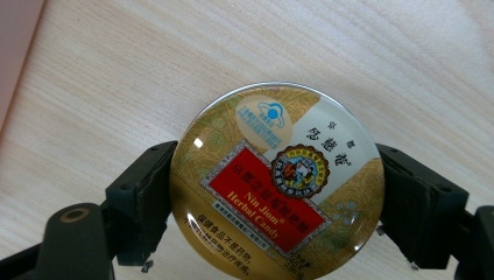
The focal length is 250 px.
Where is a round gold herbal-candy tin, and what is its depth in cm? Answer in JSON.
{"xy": [277, 180], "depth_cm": 7.1}
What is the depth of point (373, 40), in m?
0.103
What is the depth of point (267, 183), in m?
0.072
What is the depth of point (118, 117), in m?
0.116
